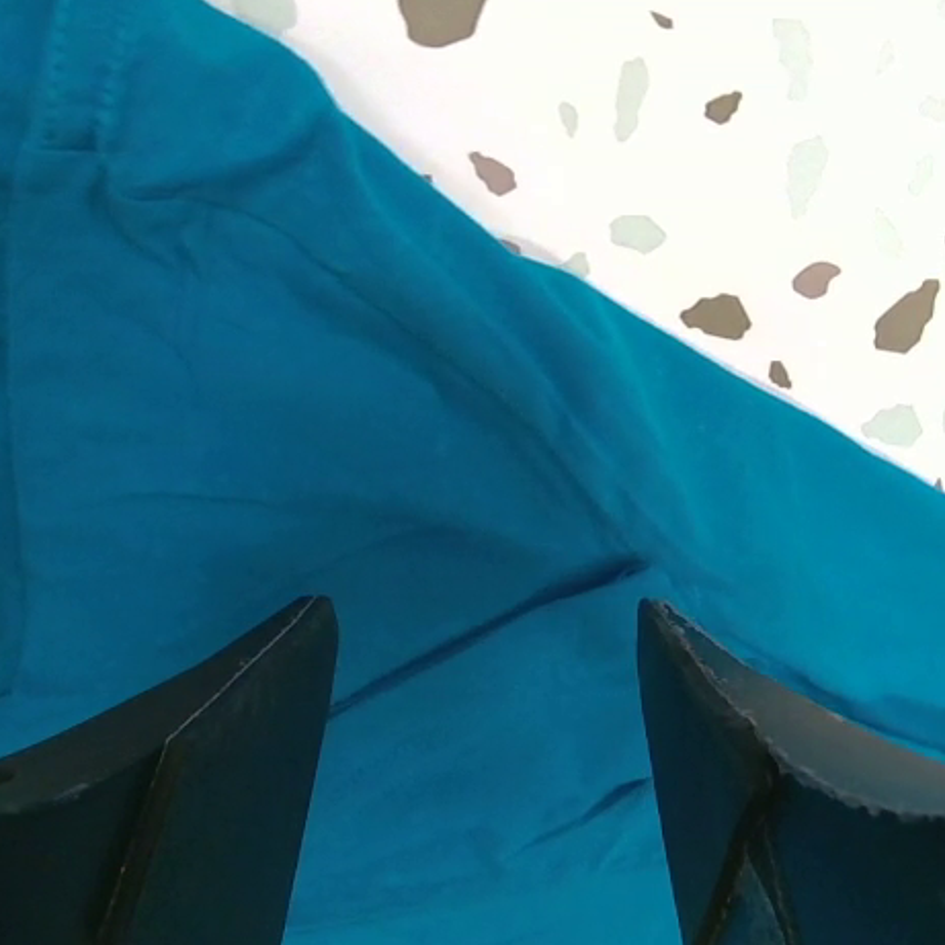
In the photo, the teal cloth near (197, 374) is found to the left of the gripper.
The gripper's remaining advance to be level with the teal cloth is 4 centimeters.
